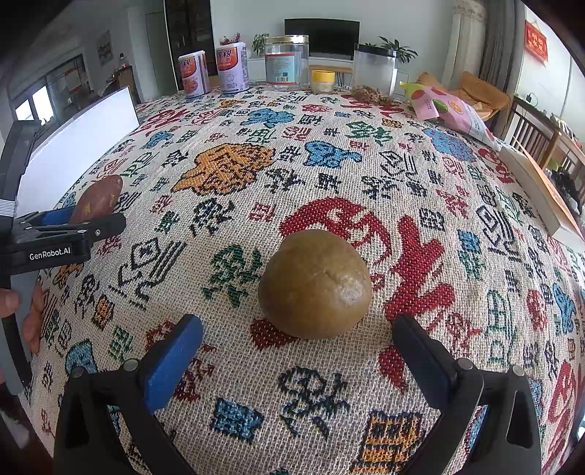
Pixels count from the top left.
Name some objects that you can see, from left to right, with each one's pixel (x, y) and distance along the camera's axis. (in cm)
1. brown round fruit: [316, 285]; 8.0 cm
2. yellow small jar: [322, 81]; 33.6 cm
3. glass jar: [373, 80]; 29.9 cm
4. pink snack bag: [428, 103]; 26.1 cm

